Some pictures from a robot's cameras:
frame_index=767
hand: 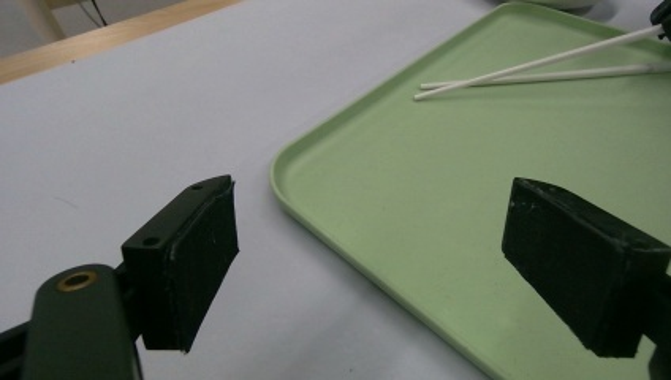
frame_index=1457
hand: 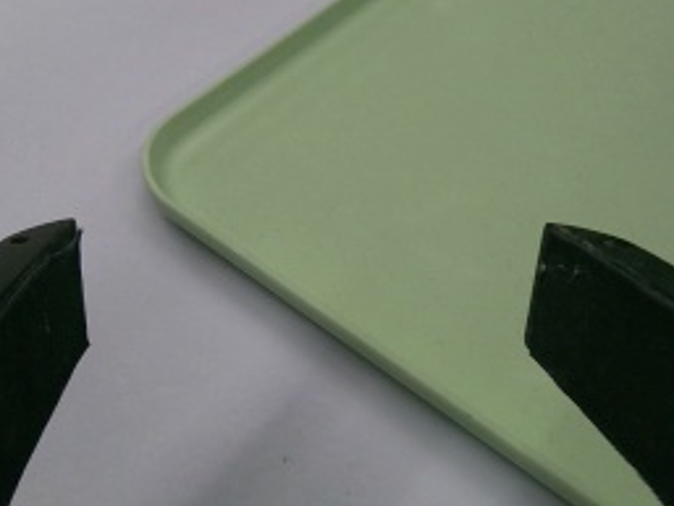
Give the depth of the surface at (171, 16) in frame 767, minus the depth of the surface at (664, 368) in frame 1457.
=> 33.3 centimetres
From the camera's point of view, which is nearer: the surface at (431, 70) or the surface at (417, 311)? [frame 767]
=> The surface at (417, 311)
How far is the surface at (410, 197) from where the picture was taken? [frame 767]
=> Roughly 21.2 centimetres
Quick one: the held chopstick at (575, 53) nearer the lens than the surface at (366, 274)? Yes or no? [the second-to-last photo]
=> No
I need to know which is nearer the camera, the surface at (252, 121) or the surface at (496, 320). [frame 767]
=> The surface at (496, 320)
